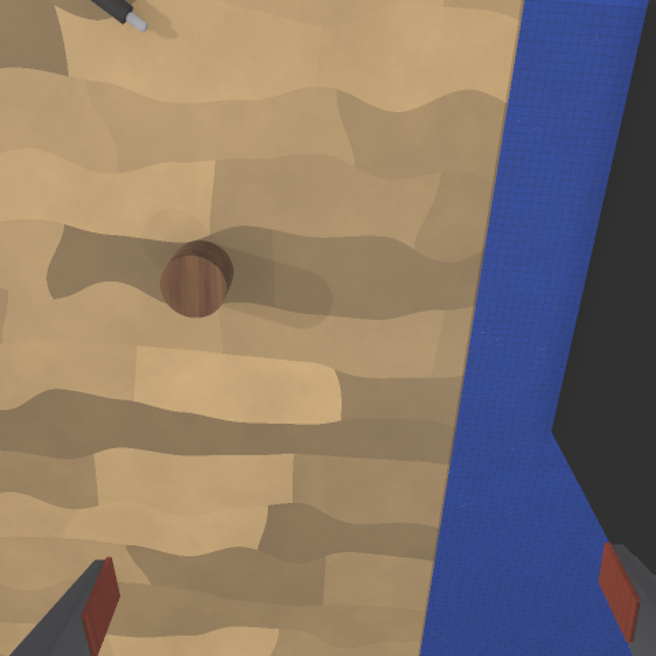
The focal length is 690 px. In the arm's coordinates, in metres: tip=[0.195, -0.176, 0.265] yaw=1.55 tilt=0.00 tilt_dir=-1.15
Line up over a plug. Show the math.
Plug: at (122, 12)
Where the gripper would land: (344, 219)
Offset right in the picture ≈ -0.111 m
Offset up in the picture ≈ 0.116 m
Picture right, in the arm's axes = (cos(yaw), sin(yaw)) = (cos(1.55), sin(1.55)) = (0.021, 1.000)
Picture up, in the arm's axes = (-sin(yaw), cos(yaw)) = (-1.000, 0.021)
Move = offset right × picture right + offset up × picture up = -0.111 × (0.021, 1.000) + 0.116 × (-1.000, 0.021) = (-0.118, -0.109) m
New position = tip + move = (0.195, -0.176) + (-0.118, -0.109) = (0.077, -0.285) m
Length of the move = √((-0.118)² + (-0.109)²) = 0.161 m
Lined up already (within 0.02 m)? 0.161 ≥ 0.02, so no
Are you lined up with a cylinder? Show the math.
Cylinder: at (197, 279)
Where the gripper would land: (344, 219)
Offset right in the picture ≈ -0.086 m
Offset up in the picture ≈ -0.025 m
Picture right, in the arm's axes = (cos(yaw), sin(yaw)) = (cos(1.55), sin(1.55)) = (0.021, 1.000)
Picture up, in the arm's axes = (-sin(yaw), cos(yaw)) = (-1.000, 0.021)
Move = offset right × picture right + offset up × picture up = -0.086 × (0.021, 1.000) + (-0.025) × (-1.000, 0.021) = (0.023, -0.087) m
New position = tip + move = (0.195, -0.176) + (0.023, -0.087) = (0.218, -0.263) m
Length of the move = √(0.023² + (-0.087)²) = 0.090 m
Lined up (within 0.02 m)? 0.090 ≥ 0.02, so no
